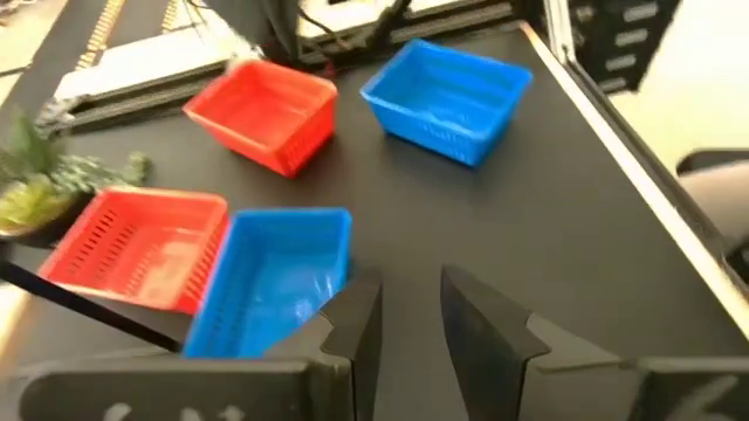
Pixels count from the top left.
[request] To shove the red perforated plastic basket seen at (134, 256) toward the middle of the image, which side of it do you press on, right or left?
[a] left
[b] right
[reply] a
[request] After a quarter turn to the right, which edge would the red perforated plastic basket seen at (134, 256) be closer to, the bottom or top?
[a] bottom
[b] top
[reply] b
